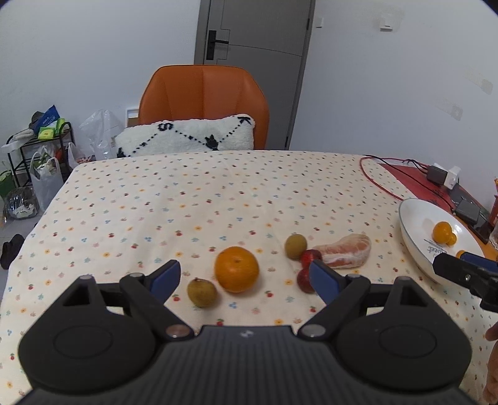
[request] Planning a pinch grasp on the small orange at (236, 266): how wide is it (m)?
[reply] 0.039 meters.
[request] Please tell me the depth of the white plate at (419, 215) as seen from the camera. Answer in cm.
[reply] 32.7 centimeters.
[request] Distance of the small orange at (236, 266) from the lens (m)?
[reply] 0.195 meters.
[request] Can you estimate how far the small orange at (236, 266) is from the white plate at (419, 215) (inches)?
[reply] 13.6 inches.
